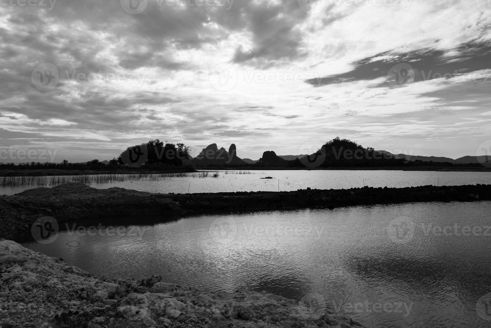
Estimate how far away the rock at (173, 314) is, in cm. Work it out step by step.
Opposite edges: (165, 312), (181, 313)
True size ≈ 24.1 cm
Size in the image = √((181 - 165)² + (313 - 312)²) = 16 px
Focal length ≈ 280 px
Depth = focal length × true size / size in the image = 280 × 24.1 / 16 = 421.8 cm
